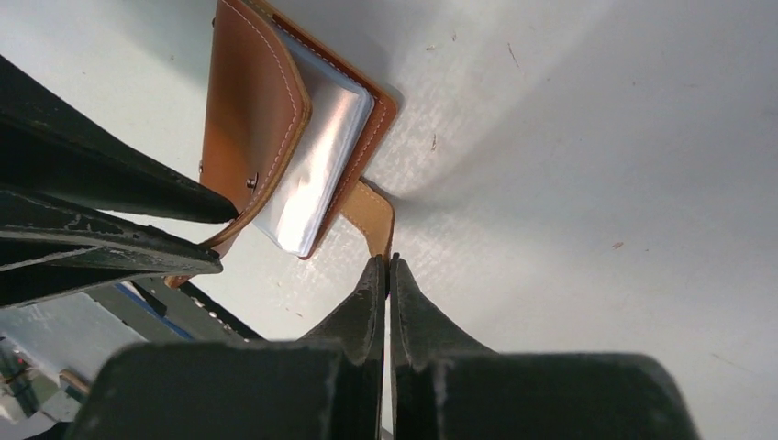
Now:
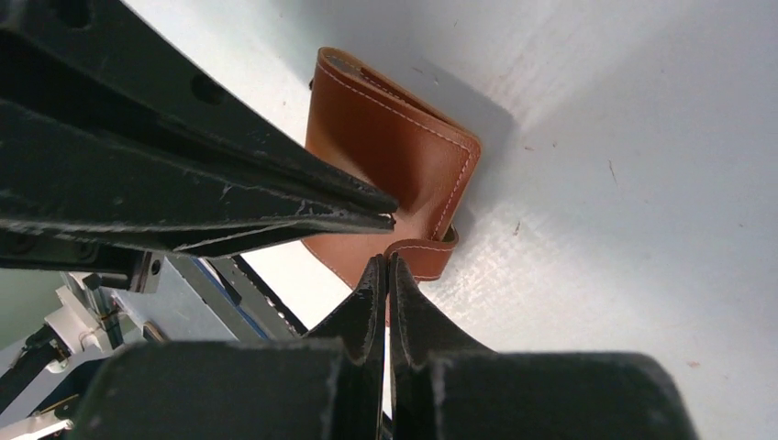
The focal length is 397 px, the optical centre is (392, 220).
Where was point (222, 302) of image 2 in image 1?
[145, 318]
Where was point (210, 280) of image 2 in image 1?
[127, 296]
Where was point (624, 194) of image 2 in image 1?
[527, 77]
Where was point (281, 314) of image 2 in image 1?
[212, 314]
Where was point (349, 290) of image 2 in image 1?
[278, 263]
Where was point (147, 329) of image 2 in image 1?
[64, 378]
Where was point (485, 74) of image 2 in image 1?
out of view
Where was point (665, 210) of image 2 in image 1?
[567, 84]
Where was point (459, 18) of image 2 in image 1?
out of view
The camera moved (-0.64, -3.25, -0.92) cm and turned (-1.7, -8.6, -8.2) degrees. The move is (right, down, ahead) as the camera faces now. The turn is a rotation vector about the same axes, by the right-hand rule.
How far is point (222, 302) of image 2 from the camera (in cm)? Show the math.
Same point in image 1: (145, 318)
Lens distortion: small
With the camera's turn undone = (145, 318) rotated by (1.7, 8.6, 8.2) degrees = (213, 269)
Disparity in y = 269 − 302 = -33 px
Pixels from centre = 269 − 220 = 49 px
Depth = (focal length × move down − pixels from centre × move ahead) / disparity = (397 × (-3.25) − 49 × (-0.92)) / (-33) = (-1290.25 − (-45.08)) / (-33) = -1245.17 / (-33) = 37.7 cm
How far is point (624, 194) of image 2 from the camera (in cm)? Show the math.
Same point in image 1: (527, 77)
Lens distortion: small
With the camera's turn undone = (527, 77) rotated by (1.7, 8.6, 8.2) degrees = (622, 80)
Disparity in y = 80 − 194 = -114 px
Pixels from centre = 80 − 220 = -140 px
Depth = (focal length × move down − pixels from centre × move ahead) / disparity = (397 × (-3.25) − (-140) × (-0.92)) / (-114) = (-1290.25 − 128.8) / (-114) = -1419.05 / (-114) = 12.4 cm
